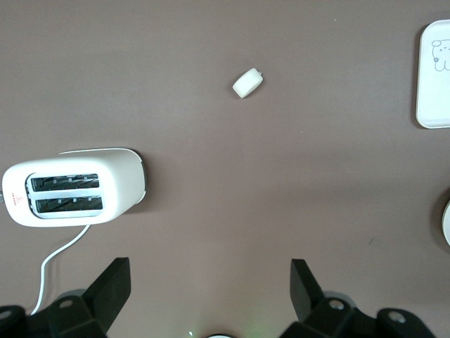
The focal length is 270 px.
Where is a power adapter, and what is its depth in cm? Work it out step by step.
Location: (247, 82)
Opposite edges: (237, 93), (259, 71)
Size in the image = √((259 - 237)² + (93 - 71)²) = 31 px
Real size ≈ 6.4 cm
Distance = focal length × real size / size in the image = 270 × 6.4 / 31 = 55.7 cm
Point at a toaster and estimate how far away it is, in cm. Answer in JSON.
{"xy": [70, 193], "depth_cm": 53.1}
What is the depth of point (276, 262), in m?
0.68
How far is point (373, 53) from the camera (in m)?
0.58
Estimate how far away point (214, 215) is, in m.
0.66
